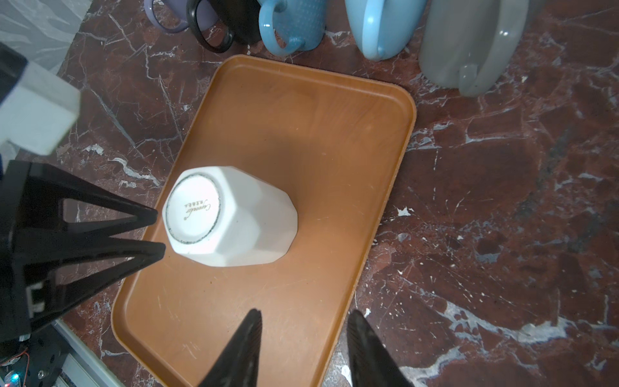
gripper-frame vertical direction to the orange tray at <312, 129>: up
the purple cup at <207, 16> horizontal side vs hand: left
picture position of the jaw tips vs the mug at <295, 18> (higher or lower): lower
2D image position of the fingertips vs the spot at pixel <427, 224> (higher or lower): lower
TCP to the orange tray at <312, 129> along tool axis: 0.20 metres
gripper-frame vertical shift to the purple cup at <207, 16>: 0.17 metres up
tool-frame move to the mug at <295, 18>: 0.00 metres left; 0.14 metres up; 0.23 metres forward
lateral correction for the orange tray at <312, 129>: right
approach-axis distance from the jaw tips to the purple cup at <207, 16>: 0.35 metres
